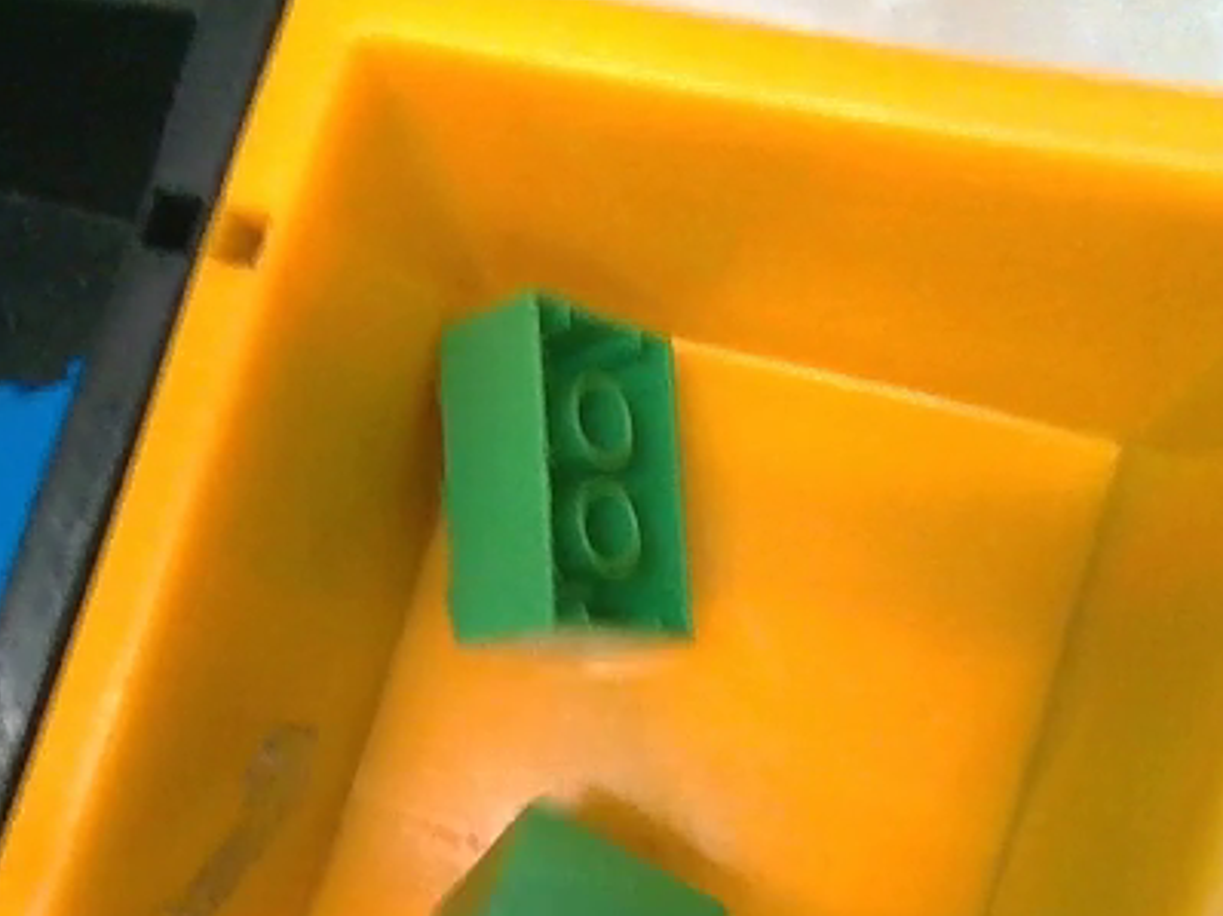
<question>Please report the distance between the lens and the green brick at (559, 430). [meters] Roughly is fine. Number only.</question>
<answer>0.17</answer>
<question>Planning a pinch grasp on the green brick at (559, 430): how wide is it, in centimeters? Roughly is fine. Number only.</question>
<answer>4</answer>
